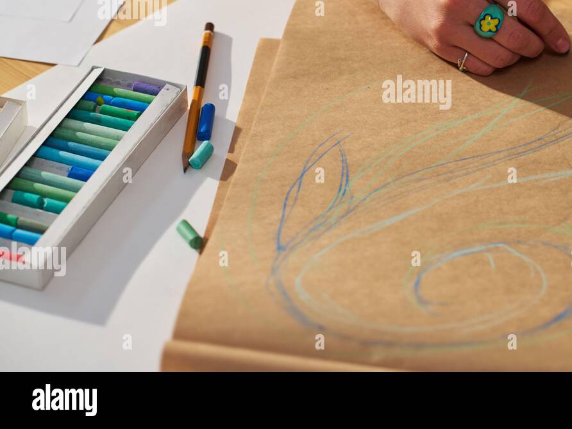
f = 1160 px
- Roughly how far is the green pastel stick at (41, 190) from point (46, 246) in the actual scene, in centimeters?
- 4.5 cm
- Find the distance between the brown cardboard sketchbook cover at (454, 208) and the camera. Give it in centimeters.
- 74.0 cm
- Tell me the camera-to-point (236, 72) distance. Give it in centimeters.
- 85.4 cm
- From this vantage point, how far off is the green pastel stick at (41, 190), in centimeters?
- 73.6 cm
